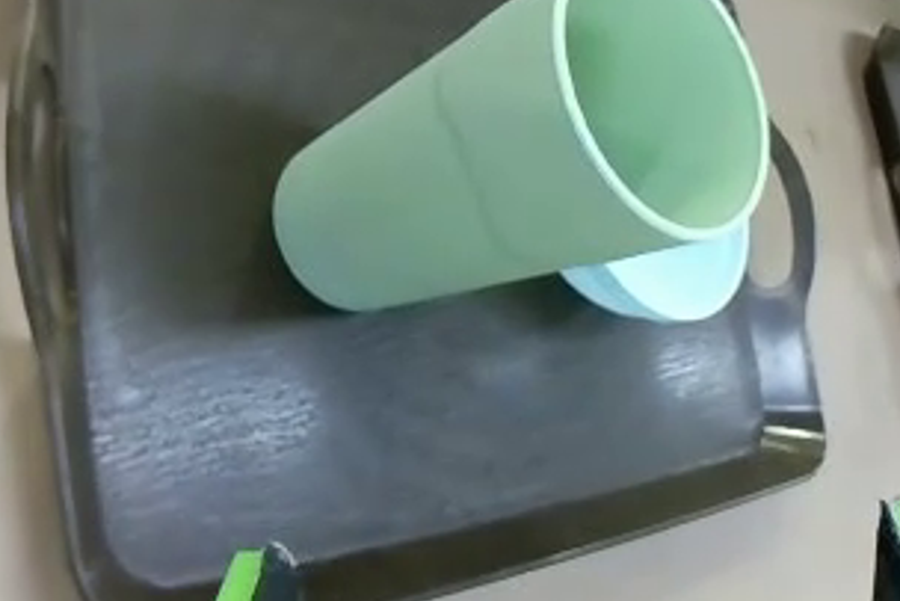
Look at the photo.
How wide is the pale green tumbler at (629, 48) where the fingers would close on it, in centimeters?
7.1 cm

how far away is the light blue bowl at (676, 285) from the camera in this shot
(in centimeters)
43.0 cm

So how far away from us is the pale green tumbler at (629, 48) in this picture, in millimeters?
330 mm

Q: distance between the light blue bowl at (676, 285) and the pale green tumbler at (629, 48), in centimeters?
13.5 cm

